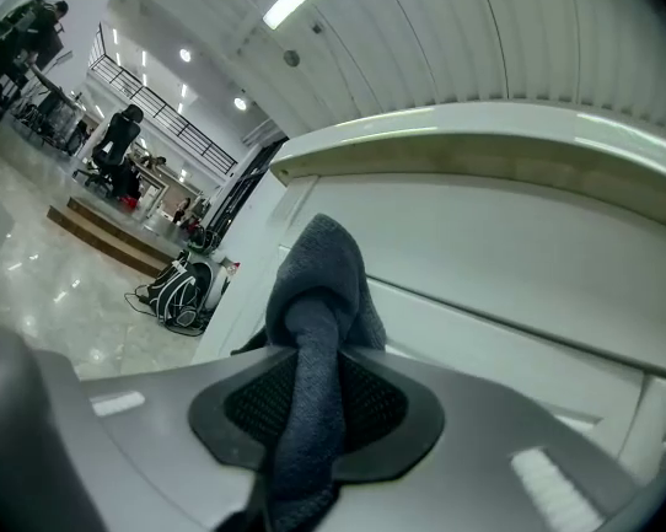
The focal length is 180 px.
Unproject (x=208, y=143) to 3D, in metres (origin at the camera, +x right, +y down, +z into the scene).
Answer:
(-3.972, -3.910, 4.435)

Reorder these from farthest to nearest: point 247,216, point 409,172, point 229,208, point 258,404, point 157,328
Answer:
1. point 229,208
2. point 247,216
3. point 157,328
4. point 409,172
5. point 258,404

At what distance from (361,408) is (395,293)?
0.209ft

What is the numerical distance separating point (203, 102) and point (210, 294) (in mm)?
6289

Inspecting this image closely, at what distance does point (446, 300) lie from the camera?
3.50 inches

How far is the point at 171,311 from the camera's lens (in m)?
0.806

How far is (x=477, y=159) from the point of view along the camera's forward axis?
9.0 cm

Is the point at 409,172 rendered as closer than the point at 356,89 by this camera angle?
Yes

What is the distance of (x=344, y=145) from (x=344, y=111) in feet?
8.611

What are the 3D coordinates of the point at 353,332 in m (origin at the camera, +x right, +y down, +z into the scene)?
(0.012, 0.039, 0.106)

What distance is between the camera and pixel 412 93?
140.3 cm

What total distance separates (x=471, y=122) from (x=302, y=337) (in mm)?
166

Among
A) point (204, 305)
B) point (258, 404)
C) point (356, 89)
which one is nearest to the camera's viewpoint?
point (258, 404)

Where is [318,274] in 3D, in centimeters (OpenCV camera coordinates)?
(-0.8, 0.5, 10.0)

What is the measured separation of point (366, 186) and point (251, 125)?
6.758 metres

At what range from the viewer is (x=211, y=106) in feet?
12.289

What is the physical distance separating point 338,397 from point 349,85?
257.5 cm

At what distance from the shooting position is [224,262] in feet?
8.162

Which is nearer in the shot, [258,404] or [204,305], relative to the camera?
[258,404]

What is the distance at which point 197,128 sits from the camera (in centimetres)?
397.9

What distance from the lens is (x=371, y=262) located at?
0.391 feet

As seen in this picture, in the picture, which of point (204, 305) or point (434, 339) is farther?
point (204, 305)

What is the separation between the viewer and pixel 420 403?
5.2 centimetres
